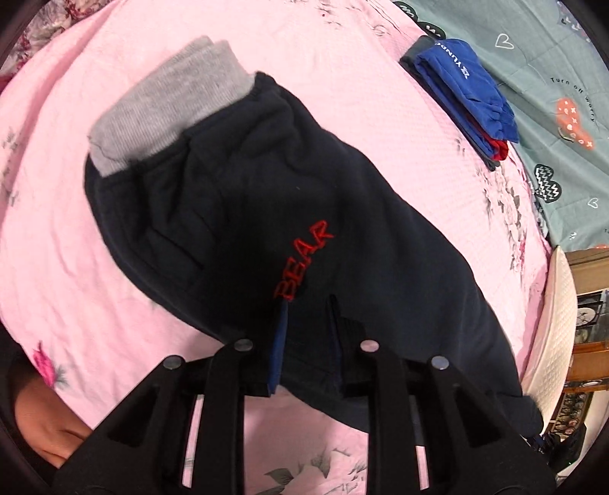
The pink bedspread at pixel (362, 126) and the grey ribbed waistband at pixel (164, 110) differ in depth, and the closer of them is the grey ribbed waistband.
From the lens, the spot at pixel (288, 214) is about 0.128 metres away.
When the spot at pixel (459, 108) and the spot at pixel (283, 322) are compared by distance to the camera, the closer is the spot at pixel (283, 322).
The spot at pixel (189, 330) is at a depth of 0.115 metres.
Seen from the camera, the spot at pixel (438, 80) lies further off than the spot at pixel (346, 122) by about 0.048 metres.
